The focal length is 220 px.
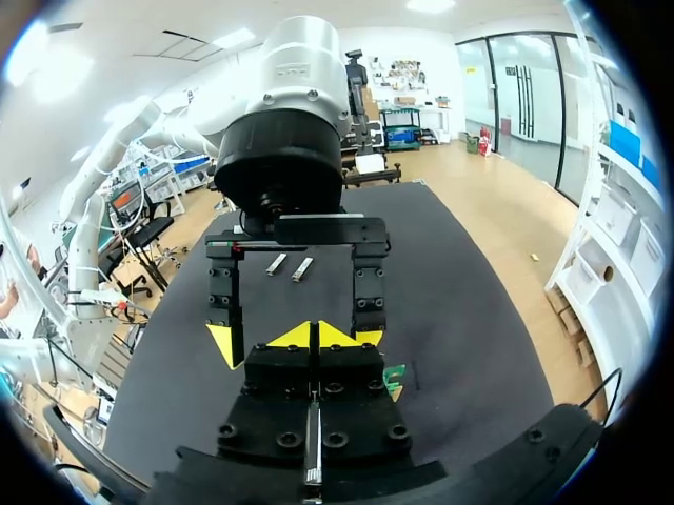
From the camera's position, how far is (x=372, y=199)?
1.821 ft

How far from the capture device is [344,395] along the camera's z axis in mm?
65

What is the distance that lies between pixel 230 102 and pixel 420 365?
38.4 cm

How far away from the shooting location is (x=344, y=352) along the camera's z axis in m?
0.081

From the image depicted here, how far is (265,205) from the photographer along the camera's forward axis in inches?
4.32

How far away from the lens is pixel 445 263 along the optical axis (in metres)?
0.339

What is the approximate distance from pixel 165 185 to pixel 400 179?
13.836 ft

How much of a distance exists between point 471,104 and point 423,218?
436.4cm

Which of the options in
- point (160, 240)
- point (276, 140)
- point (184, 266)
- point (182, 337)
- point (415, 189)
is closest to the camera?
point (276, 140)

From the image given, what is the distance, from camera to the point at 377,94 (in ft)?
9.899

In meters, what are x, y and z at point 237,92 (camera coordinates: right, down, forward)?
(-0.098, -0.176, 0.197)

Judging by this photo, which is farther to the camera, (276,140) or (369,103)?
(369,103)

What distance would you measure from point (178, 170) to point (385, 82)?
162.40 inches

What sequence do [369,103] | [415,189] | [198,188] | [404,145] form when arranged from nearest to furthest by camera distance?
[415,189] → [369,103] → [404,145] → [198,188]

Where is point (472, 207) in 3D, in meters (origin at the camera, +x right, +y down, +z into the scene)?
(1.351, -0.339, 1.669)

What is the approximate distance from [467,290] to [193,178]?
475.5 cm

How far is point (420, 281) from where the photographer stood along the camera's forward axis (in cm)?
32.3

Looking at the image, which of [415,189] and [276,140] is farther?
[415,189]

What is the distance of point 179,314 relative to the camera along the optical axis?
0.360 meters

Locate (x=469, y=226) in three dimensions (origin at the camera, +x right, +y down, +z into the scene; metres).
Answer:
(1.161, -0.147, 1.492)

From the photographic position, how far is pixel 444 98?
2926mm

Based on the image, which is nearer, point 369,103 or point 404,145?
point 369,103

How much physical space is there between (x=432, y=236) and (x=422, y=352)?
24.4 centimetres
